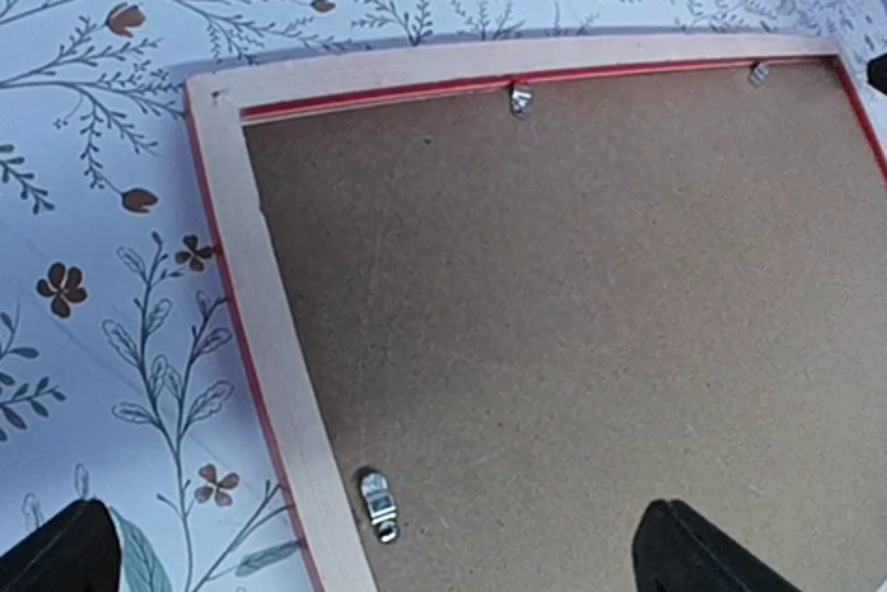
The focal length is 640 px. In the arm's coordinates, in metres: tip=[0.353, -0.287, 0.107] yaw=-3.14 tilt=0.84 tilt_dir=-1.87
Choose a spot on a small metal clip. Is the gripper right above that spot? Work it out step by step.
Small metal clip: at (520, 92)
Spot straight below the gripper: (280, 496)
Error right in the picture ≈ 0.088 m
Error up in the picture ≈ 0.149 m
Picture right, in the arm's axes = (cos(yaw), sin(yaw)) = (cos(-3.14), sin(-3.14)) = (-1.000, -0.002)
Picture up, in the arm's axes = (-sin(yaw), cos(yaw)) = (0.002, -1.000)
Move = error right * picture right + error up * picture up = 0.088 * (-1.000, -0.002) + 0.149 * (0.002, -1.000) = (-0.088, -0.149) m
Goal = tip + move = (0.353, -0.287) + (-0.088, -0.149) = (0.265, -0.436) m
Length of the move = sqrt((-0.088)^2 + (-0.149)^2) = 0.173 m
Lined up (within 0.02 m)? 0.173 >= 0.02, so no
